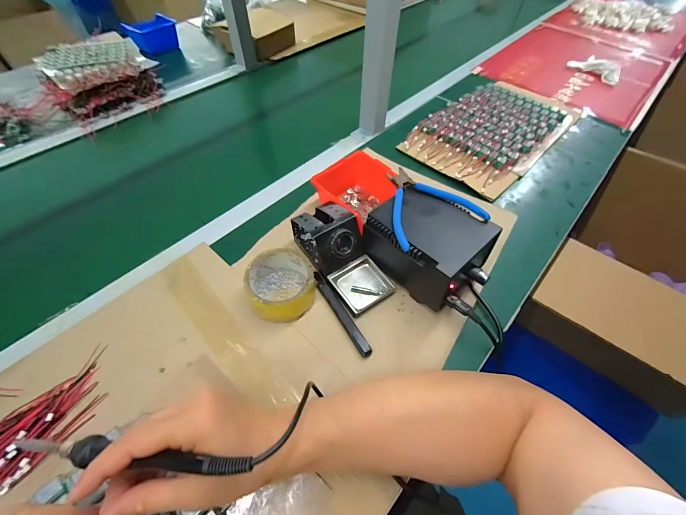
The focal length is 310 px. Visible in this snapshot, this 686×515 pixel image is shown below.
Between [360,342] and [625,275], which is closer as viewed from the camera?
[360,342]

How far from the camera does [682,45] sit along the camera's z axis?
996mm

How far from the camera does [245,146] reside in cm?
92.6

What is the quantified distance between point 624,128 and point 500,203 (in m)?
0.419

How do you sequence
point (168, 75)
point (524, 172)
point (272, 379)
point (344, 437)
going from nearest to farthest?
point (344, 437) < point (272, 379) < point (524, 172) < point (168, 75)

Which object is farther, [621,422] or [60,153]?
[621,422]

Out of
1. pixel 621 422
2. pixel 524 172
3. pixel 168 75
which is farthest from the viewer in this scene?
pixel 168 75

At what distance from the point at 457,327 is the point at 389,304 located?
9.1cm

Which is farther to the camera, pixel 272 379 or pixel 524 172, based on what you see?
pixel 524 172

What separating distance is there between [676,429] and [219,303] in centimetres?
169.3

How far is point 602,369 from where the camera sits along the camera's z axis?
750mm

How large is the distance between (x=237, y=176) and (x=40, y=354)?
670 millimetres

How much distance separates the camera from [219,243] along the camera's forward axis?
48.2cm

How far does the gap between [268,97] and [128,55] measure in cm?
34.6

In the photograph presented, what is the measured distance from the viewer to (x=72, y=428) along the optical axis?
32.7 cm

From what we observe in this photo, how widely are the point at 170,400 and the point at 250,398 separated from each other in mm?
90

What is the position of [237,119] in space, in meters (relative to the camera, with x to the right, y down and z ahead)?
(-0.300, -0.392, 0.874)

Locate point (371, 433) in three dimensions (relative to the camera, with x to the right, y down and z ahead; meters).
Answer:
(0.026, 0.158, 0.276)

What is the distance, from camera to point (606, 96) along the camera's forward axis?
0.817m

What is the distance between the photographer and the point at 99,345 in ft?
1.238

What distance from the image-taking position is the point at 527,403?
0.288m

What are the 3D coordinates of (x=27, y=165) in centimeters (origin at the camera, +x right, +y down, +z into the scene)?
(-64.2, -18.8, 62.8)

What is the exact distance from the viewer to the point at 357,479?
1.012ft
